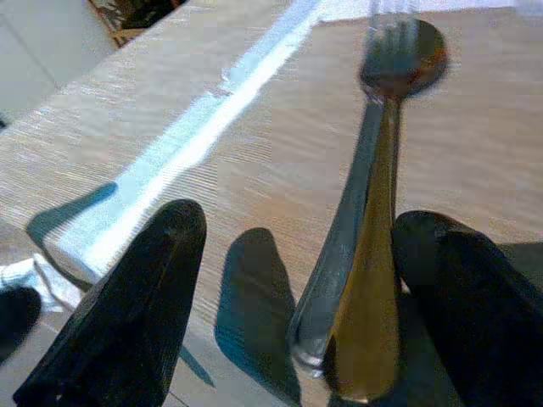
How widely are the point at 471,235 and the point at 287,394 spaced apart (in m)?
0.062

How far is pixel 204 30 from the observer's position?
332 millimetres

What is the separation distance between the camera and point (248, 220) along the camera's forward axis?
138 mm

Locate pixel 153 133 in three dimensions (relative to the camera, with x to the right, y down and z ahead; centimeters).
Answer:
(-7.4, -4.2, 21.5)

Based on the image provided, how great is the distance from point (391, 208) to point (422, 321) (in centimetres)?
4.2

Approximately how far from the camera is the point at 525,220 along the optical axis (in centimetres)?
10.3

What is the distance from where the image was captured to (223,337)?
0.359 ft

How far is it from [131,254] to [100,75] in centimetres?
32.0

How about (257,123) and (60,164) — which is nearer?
(257,123)

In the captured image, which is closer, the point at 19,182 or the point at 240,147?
the point at 240,147

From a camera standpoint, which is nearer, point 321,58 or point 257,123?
point 257,123

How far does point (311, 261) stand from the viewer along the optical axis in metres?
0.115

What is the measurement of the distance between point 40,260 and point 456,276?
0.615 feet

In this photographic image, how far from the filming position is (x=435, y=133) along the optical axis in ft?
0.451

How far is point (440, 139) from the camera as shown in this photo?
0.135m

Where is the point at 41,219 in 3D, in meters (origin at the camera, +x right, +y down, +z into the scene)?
(-0.128, 0.010, 0.189)

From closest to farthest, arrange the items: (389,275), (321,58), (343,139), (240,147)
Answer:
(389,275) < (343,139) < (240,147) < (321,58)

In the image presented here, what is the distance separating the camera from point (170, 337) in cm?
7.2

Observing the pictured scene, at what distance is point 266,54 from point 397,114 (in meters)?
0.133

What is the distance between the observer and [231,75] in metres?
0.241

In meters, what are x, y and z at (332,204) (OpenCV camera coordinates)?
(0.023, 0.002, 0.129)

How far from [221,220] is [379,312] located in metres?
0.075

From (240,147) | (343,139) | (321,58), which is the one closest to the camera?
(343,139)
